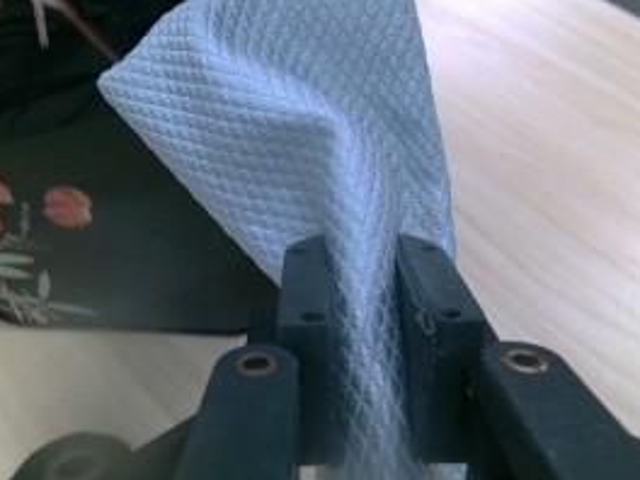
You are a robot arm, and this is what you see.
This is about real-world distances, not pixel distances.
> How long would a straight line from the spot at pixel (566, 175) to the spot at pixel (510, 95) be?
about 2.6 in
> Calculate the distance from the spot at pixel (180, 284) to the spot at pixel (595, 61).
about 12.2 in
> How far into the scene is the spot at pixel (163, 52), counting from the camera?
about 4.2 in
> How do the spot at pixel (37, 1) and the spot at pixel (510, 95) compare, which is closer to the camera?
the spot at pixel (37, 1)
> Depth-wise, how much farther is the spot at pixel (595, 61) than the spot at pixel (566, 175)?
about 2.1 in
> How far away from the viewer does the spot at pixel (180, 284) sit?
about 7.9 in
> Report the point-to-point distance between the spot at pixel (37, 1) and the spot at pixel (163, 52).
about 1.5 in
